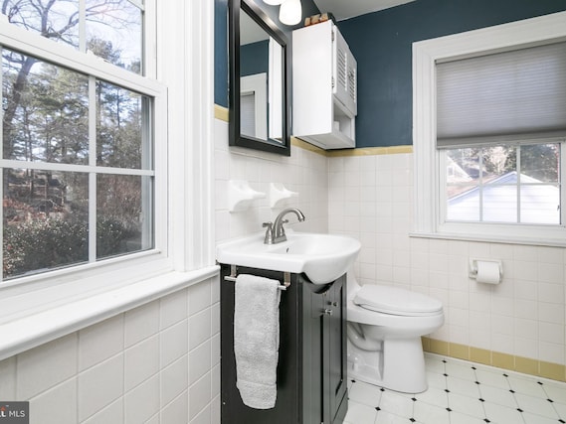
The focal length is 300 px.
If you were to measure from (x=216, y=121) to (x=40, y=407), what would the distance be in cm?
97

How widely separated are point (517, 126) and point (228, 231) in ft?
6.24

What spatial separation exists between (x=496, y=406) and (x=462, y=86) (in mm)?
1913

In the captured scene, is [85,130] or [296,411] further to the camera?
[296,411]

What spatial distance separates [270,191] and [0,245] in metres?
1.05

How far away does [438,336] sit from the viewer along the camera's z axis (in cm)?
210

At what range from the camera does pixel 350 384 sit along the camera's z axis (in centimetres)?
179

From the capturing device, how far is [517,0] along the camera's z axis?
1.85m

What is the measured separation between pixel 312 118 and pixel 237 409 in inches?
57.0

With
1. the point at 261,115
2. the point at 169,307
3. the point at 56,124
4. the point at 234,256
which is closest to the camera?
the point at 56,124

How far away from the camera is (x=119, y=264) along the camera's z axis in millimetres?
878

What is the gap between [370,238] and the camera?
2.28 meters

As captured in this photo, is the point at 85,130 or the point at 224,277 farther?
the point at 224,277

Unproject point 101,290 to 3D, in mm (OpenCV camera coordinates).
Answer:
(-497, 215, 813)

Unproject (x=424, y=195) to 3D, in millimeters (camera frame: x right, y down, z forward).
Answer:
(985, -118, 2108)

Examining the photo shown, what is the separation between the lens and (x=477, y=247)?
198cm

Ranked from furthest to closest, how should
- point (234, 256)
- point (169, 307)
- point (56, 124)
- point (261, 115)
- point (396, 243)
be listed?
1. point (396, 243)
2. point (261, 115)
3. point (234, 256)
4. point (169, 307)
5. point (56, 124)

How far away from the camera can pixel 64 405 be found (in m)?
0.65

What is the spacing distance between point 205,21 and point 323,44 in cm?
83

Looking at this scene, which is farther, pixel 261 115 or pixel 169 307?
pixel 261 115

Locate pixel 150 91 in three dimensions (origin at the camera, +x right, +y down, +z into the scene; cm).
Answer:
(-43, -39, 96)

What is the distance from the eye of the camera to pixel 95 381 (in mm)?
717

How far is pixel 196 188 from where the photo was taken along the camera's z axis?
41.3 inches
